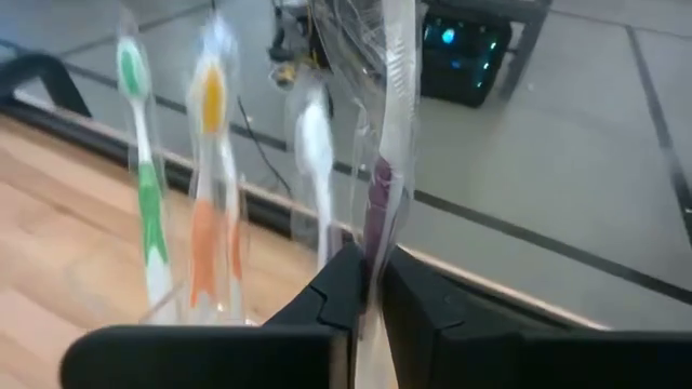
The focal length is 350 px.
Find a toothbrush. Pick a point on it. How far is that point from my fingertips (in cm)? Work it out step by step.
Where the fingertips would meet: at (377, 256), depth ~ 10.9 cm
Toothbrush: at (133, 71), depth ~ 18.5 cm
Ahead = object depth - fingertip depth = 18.5 - 10.9 = 7.6 cm
Right of the fingertips ~ -12.3 cm
Down from the fingertips ~ -8.5 cm
Distance = sqrt(ahead**2 + right**2 + down**2) = sqrt(7.6**2 + (-12.3)**2 + (-8.5)**2) = 16.8 cm
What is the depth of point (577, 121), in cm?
219.1
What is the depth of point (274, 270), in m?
0.280
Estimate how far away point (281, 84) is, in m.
2.224
